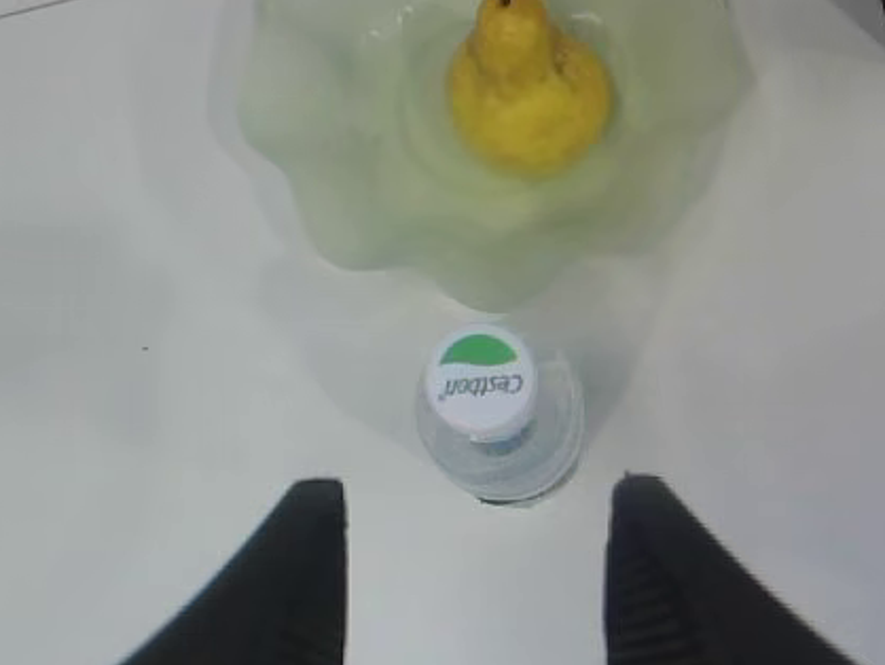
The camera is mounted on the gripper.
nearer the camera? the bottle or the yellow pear the bottle
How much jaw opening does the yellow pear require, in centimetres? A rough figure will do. around 7 cm
